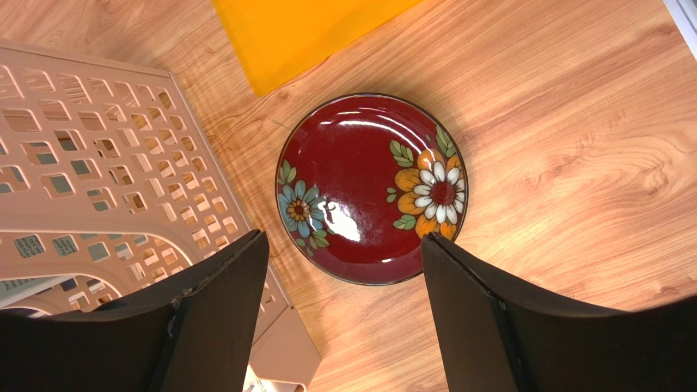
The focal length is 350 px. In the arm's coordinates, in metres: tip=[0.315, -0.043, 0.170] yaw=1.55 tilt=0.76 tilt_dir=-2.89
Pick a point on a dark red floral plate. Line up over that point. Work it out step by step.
Dark red floral plate: pixel (360, 180)
Where the gripper would land: (390, 188)
Gap right in the image ≈ -0.026 m
Gap up in the image ≈ 0.006 m
Image right, in the arm's axes = (cos(yaw), sin(yaw)) = (cos(1.55), sin(1.55)) = (0.021, 1.000)
Image up, in the arm's axes = (-sin(yaw), cos(yaw)) = (-1.000, 0.021)
Move = gap right × image right + gap up × image up = -0.026 × (0.021, 1.000) + 0.006 × (-1.000, 0.021) = (-0.007, -0.026) m
Target = tip + move = (0.315, -0.043) + (-0.007, -0.026) = (0.308, -0.069) m
Distance to move = √((-0.007)² + (-0.026)²) = 0.027 m
Already lined up (within 0.02 m)? 0.027 ≥ 0.02, so no
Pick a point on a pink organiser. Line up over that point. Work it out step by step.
Pink organiser: pixel (83, 164)
Where the gripper would land: (390, 188)
Gap right in the image ≈ -0.175 m
Gap up in the image ≈ 0.027 m
Image right, in the arm's axes = (cos(yaw), sin(yaw)) = (cos(1.55), sin(1.55)) = (0.021, 1.000)
Image up, in the arm's axes = (-sin(yaw), cos(yaw)) = (-1.000, 0.021)
Move = gap right × image right + gap up × image up = -0.175 × (0.021, 1.000) + 0.027 × (-1.000, 0.021) = (-0.031, -0.174) m
Target = tip + move = (0.315, -0.043) + (-0.031, -0.174) = (0.284, -0.217) m
Distance to move = √((-0.031)² + (-0.174)²) = 0.177 m
Already lined up (within 0.02 m)? 0.177 ≥ 0.02, so no
